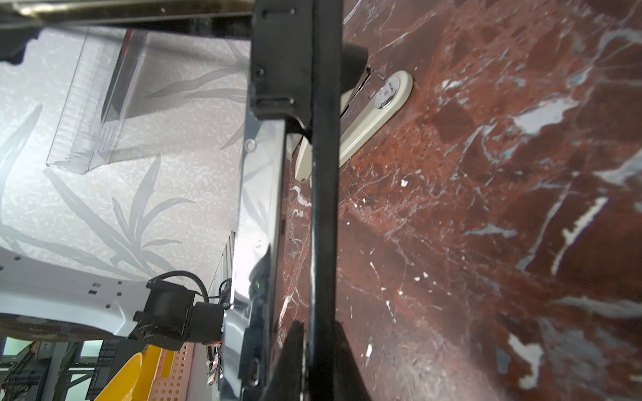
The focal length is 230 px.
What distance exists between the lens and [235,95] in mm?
619

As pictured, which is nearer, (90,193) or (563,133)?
(563,133)

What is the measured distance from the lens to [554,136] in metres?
0.103

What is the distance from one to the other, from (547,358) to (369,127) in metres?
0.184

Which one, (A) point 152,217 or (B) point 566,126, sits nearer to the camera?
(B) point 566,126

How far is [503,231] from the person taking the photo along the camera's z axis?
109 millimetres

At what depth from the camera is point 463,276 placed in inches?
4.64

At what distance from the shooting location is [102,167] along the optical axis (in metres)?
0.562

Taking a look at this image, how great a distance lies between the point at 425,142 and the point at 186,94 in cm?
62.1

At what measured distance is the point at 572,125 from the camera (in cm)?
9.9

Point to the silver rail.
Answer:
[260,208]

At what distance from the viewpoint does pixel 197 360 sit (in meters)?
0.569

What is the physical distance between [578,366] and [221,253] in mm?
765

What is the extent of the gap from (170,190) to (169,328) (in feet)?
1.282

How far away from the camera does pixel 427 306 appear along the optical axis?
129 mm

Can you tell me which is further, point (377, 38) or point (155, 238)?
point (155, 238)

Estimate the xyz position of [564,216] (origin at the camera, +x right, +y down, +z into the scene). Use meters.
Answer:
(0.104, 0.005, 0.093)

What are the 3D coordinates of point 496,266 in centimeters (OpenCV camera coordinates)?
(8.8, 2.9, 10.7)
